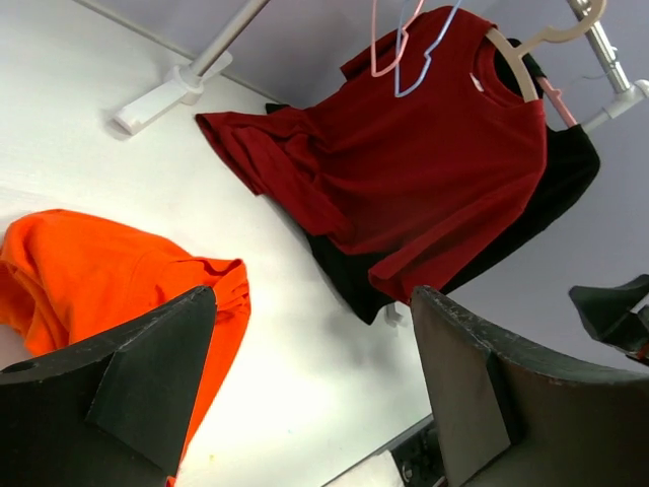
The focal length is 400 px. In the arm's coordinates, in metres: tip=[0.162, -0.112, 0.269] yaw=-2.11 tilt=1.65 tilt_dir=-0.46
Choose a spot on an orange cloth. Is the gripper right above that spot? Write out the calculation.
Orange cloth: at (79, 274)
Spot straight below the gripper: (57, 460)
Error right in the picture: about -0.056 m, after correcting for the viewing angle (in raw pixels, the point is right of the landing spot)
Error up in the picture: about 0.094 m
Picture right, in the arm's axes = (cos(yaw), sin(yaw)) = (cos(-2.11), sin(-2.11)) = (-0.513, -0.858)
Picture up, in the arm's axes = (-sin(yaw), cos(yaw)) = (0.858, -0.513)
Move = error right * picture right + error up * picture up = -0.056 * (-0.513, -0.858) + 0.094 * (0.858, -0.513) = (0.109, 0.000) m
Target = tip + move = (0.162, -0.112) + (0.109, 0.000) = (0.271, -0.112) m
Length of the move = sqrt(0.109^2 + 0.000^2) = 0.109 m
Lined up (within 0.02 m)? 0.109 >= 0.02, so no
